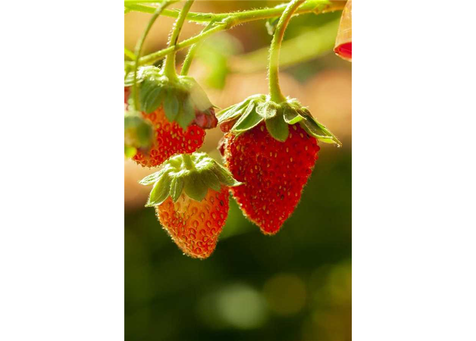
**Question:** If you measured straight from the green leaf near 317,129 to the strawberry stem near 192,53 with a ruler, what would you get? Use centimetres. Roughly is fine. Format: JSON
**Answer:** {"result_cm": 5}

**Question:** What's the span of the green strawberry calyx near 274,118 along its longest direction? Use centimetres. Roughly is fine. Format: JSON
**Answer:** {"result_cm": 4}

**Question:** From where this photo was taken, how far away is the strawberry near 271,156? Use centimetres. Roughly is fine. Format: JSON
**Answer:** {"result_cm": 29}

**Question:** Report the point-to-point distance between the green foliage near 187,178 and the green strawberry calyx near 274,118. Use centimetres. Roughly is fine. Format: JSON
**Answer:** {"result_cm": 3}

